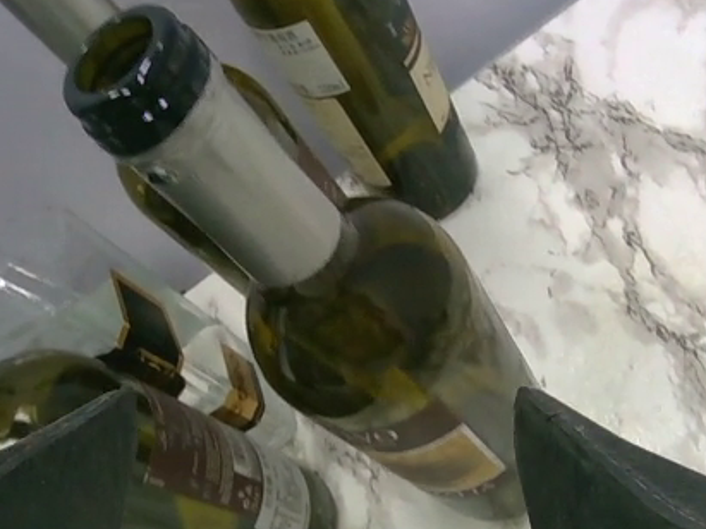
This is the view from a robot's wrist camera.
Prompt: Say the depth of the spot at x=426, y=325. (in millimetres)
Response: Approximately 188mm.

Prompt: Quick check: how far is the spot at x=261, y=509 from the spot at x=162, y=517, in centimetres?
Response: I get 6.0cm.

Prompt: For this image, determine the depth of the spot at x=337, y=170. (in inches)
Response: Its depth is about 20.0in.

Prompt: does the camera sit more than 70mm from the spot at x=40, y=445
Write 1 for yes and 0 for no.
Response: 1

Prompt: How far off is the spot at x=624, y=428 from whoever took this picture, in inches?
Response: About 13.0in.

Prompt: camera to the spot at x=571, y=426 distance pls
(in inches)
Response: Looks like 4.5in.

